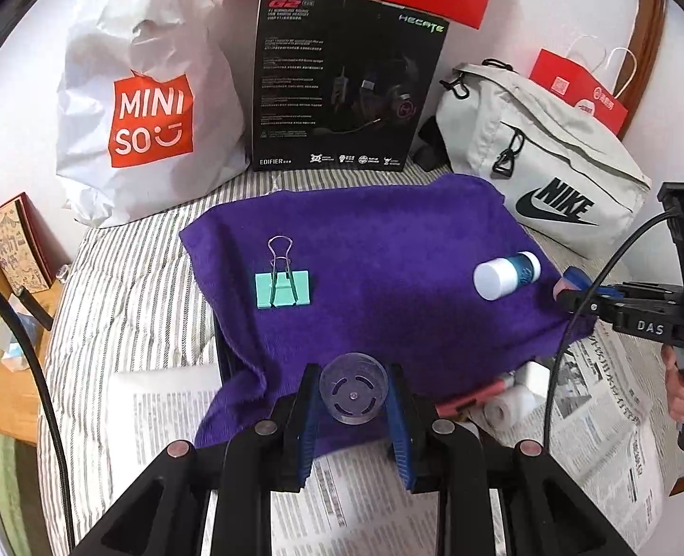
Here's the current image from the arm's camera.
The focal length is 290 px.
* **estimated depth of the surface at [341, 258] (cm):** 26.8
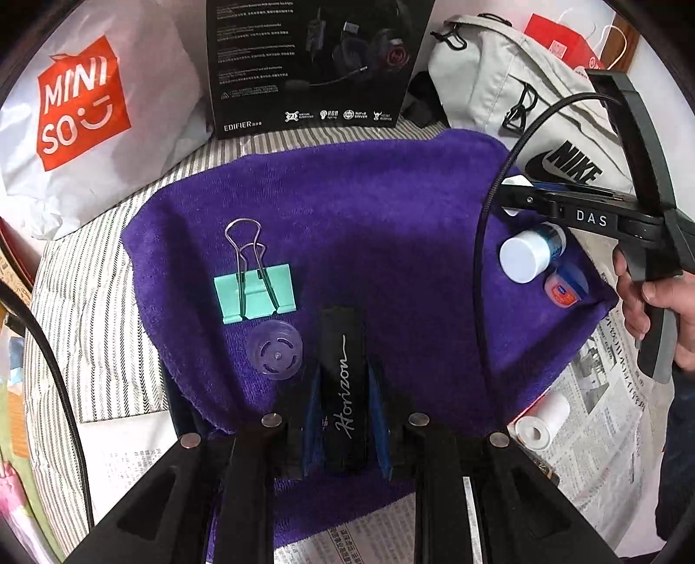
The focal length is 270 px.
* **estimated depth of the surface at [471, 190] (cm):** 22.5
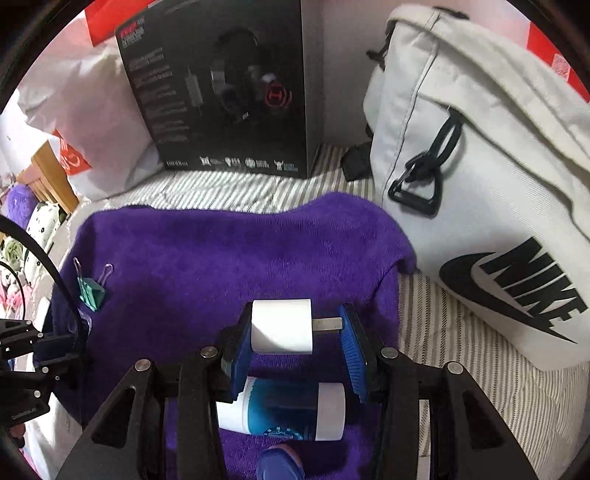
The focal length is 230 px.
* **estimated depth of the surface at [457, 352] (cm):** 13.3
